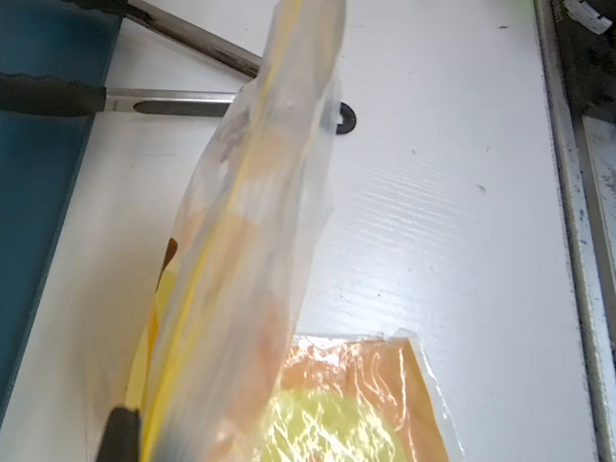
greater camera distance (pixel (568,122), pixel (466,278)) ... pixel (568,122)
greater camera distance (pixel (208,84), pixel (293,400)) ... pixel (208,84)
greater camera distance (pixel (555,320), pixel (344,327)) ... pixel (555,320)
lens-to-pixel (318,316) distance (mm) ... 292
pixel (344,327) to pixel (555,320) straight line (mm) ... 119
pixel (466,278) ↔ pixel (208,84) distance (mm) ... 184
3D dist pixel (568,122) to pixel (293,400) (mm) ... 266
